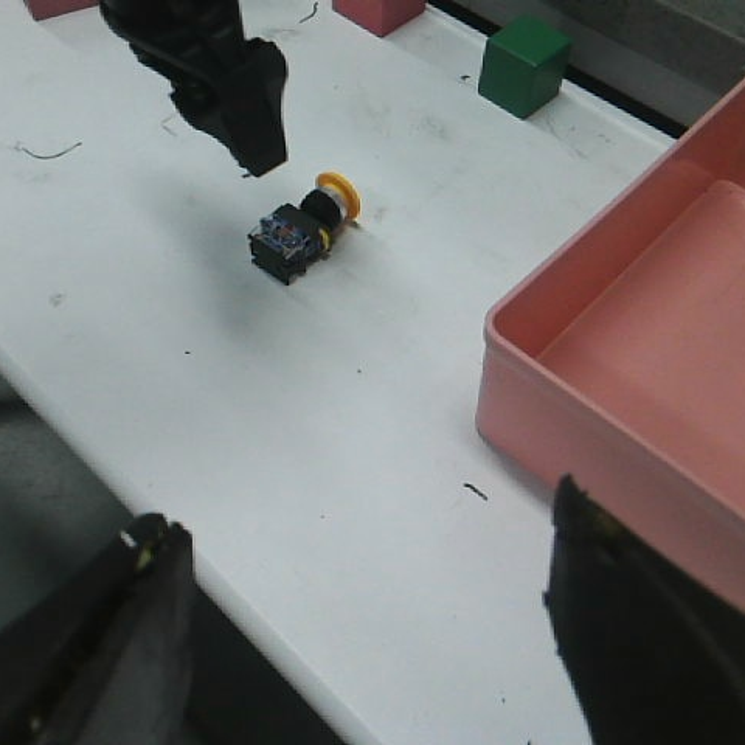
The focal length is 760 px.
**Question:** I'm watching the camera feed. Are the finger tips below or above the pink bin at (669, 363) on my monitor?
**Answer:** below

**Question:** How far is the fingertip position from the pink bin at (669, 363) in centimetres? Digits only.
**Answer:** 40.8

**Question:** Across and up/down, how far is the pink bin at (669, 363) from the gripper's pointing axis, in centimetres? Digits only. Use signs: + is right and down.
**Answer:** 19.1, 10.1

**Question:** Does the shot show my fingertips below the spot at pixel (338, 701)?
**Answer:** no

